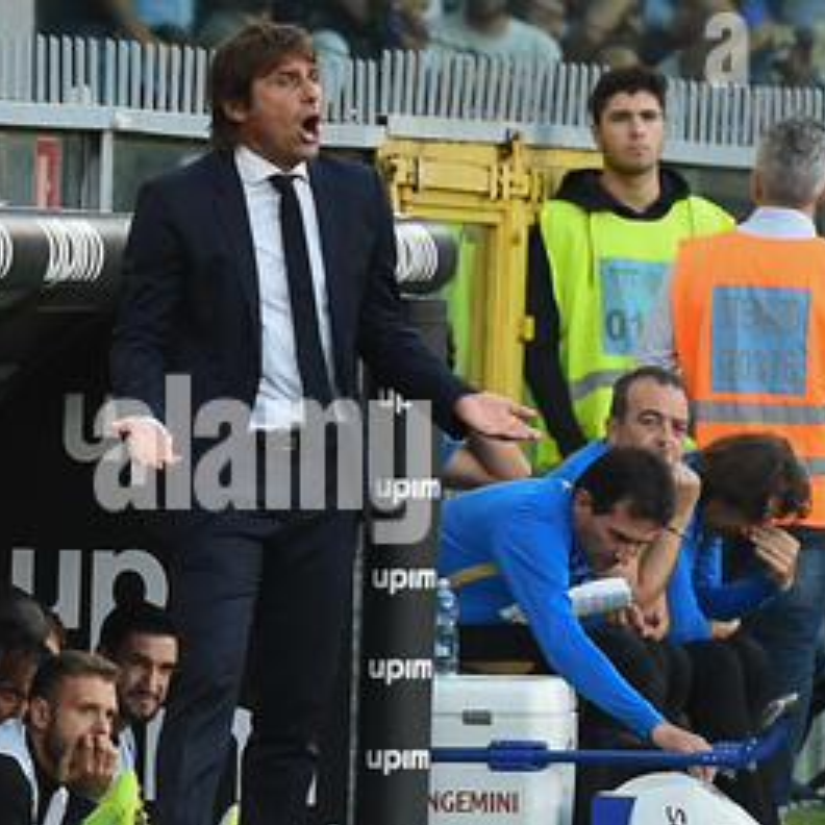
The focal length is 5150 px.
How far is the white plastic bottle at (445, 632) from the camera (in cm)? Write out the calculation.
Opposite edges: (446, 579), (446, 675)
Actual size ≈ 21.5 cm
Size in the image = 675 - 579 = 96 px
Distance = focal length × actual size / size in the image = 5150 × 21.5 / 96 = 1153.4 cm
